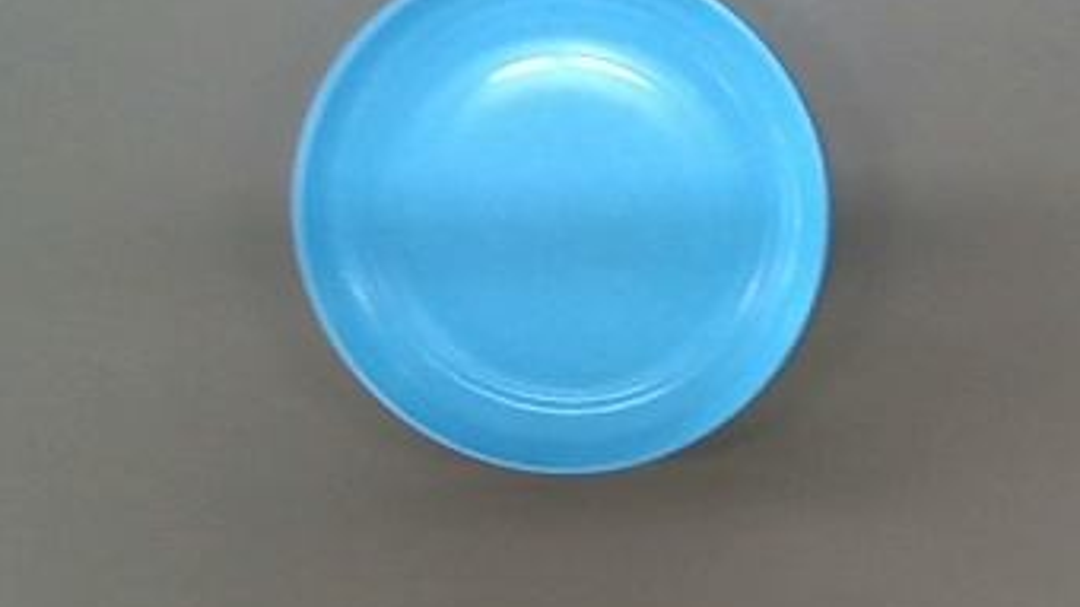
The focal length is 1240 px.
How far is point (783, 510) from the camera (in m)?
0.514
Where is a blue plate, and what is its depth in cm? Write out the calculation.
Position in the image: (567, 201)
Opposite edges: (293, 211), (827, 211)
Span in pixels = 827 - 293 = 534 px
Physical span: about 19.7 cm
Depth = focal length * physical span / span in pixels = 1240 * 19.7 / 534 = 45.7 cm
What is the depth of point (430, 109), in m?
0.462
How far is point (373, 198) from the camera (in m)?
0.467
